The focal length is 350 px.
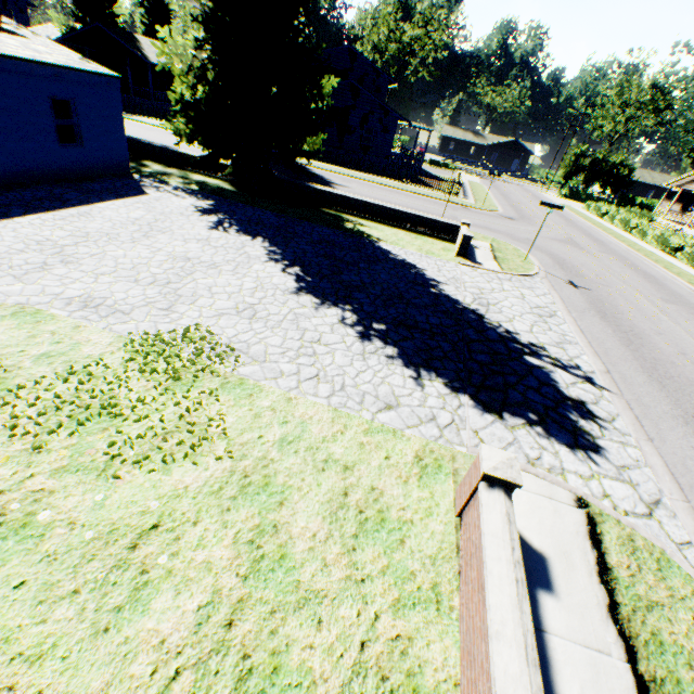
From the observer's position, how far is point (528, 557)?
4090 millimetres

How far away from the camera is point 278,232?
12.5m

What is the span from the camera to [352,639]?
3.21m

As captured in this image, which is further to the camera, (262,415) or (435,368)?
(435,368)

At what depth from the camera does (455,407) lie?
6.30 meters

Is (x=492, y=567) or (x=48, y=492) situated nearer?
(x=492, y=567)

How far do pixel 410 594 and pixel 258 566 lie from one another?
1.60m

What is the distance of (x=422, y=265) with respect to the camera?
12.7 m

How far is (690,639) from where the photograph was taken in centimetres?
369

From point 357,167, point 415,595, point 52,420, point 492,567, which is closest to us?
point 492,567

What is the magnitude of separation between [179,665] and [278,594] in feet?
2.97

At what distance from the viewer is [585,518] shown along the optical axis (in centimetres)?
471

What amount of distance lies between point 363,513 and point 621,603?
2995mm

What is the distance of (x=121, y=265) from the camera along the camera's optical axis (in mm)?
8250

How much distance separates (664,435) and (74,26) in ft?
211

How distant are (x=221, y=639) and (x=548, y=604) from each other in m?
3.32

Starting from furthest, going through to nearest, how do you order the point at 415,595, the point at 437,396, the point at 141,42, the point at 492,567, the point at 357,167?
the point at 141,42 > the point at 357,167 > the point at 437,396 > the point at 415,595 > the point at 492,567

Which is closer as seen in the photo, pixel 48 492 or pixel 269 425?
pixel 48 492

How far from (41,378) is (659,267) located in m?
28.8

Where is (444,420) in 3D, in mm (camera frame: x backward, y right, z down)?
(-5949, 1664, 1255)

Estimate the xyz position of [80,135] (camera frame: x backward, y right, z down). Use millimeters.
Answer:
(-12984, -9961, -7933)

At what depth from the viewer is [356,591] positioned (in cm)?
354

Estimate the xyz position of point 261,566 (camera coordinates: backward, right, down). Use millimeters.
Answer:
(-3561, -873, 2253)
